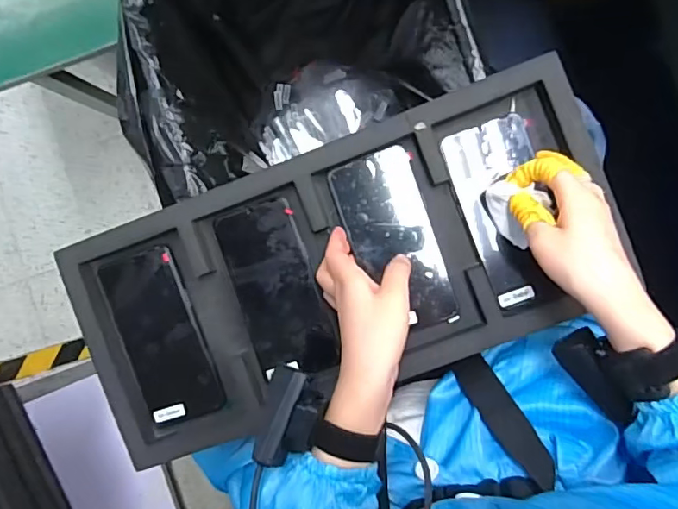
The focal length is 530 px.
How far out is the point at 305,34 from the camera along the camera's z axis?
2.372 ft

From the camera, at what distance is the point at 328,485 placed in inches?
14.13

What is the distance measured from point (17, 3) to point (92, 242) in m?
0.344

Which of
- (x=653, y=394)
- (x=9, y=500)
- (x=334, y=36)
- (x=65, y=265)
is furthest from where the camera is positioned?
(x=334, y=36)

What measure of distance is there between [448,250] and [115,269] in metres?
0.313

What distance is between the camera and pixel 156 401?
501 mm

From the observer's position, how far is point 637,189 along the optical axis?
115.8 centimetres

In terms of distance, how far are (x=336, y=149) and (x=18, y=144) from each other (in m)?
0.967

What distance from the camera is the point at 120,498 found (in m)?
1.032

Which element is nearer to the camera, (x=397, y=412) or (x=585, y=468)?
(x=585, y=468)

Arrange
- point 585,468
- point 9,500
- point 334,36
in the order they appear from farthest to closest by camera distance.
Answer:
point 334,36, point 9,500, point 585,468

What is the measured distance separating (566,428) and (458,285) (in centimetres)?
15.0

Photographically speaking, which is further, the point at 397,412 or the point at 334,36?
the point at 334,36

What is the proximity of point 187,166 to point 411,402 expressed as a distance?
324 mm

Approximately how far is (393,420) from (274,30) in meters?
0.502

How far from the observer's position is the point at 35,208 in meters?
1.118

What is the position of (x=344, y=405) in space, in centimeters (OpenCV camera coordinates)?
(0.4, 10.8, 37.5)

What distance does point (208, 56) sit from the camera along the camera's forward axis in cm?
61.4

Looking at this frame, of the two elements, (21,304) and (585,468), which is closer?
(585,468)

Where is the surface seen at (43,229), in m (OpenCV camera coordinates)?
(-0.625, -0.054, 1.114)

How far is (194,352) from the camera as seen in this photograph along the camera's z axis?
493 millimetres

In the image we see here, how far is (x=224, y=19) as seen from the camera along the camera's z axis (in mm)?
618

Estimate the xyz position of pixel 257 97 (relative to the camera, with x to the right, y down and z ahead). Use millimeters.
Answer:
(-121, -233, 780)
